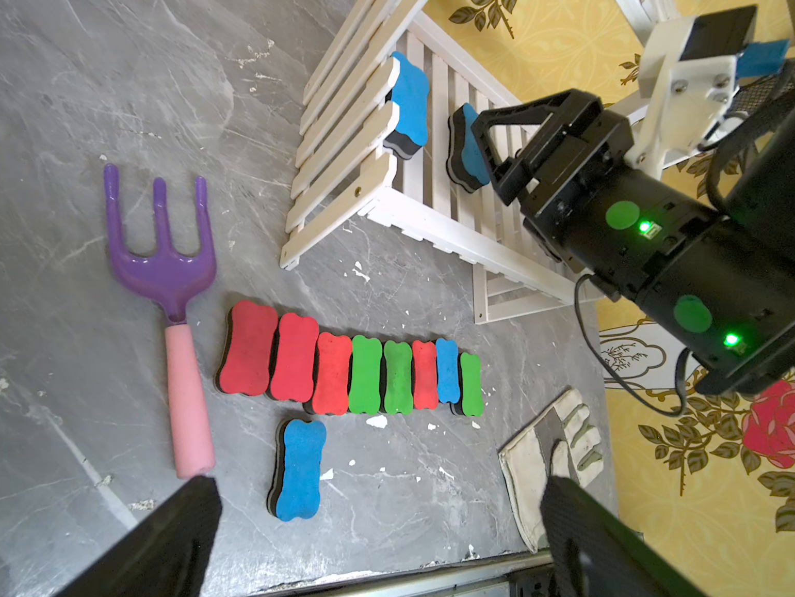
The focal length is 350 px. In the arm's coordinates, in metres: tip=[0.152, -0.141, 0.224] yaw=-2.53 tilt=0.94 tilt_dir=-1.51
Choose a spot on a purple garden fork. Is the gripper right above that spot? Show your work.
Purple garden fork: at (168, 276)
Going straight down, the gripper lands at: (213, 441)
Offset right in the image ≈ -0.044 m
Offset up in the image ≈ 0.114 m
Image right, in the arm's axes = (cos(yaw), sin(yaw)) = (cos(-2.53), sin(-2.53)) = (-0.819, -0.574)
Image up, in the arm's axes = (-sin(yaw), cos(yaw)) = (0.574, -0.819)
Move = offset right · image right + offset up · image up = -0.044 · (-0.819, -0.574) + 0.114 · (0.574, -0.819) = (0.101, -0.068) m
Target = tip + move = (0.152, -0.141) + (0.101, -0.068) = (0.253, -0.209) m
Distance to move = √(0.101² + (-0.068)²) = 0.122 m
Lined up (within 0.02 m)? 0.122 ≥ 0.02, so no
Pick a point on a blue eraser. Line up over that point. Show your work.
Blue eraser: at (298, 498)
Going straight down, the gripper lands at: (213, 441)
Offset right in the image ≈ 0.071 m
Offset up in the image ≈ -0.044 m
Image right, in the arm's axes = (cos(yaw), sin(yaw)) = (cos(-2.53), sin(-2.53)) = (-0.819, -0.574)
Image up, in the arm's axes = (-sin(yaw), cos(yaw)) = (0.574, -0.819)
Move = offset right · image right + offset up · image up = 0.071 · (-0.819, -0.574) + (-0.044) · (0.574, -0.819) = (-0.083, -0.005) m
Target = tip + move = (0.152, -0.141) + (-0.083, -0.005) = (0.069, -0.146) m
Distance to move = √((-0.083)² + (-0.005)²) = 0.083 m
Already lined up (within 0.02 m)? 0.083 ≥ 0.02, so no
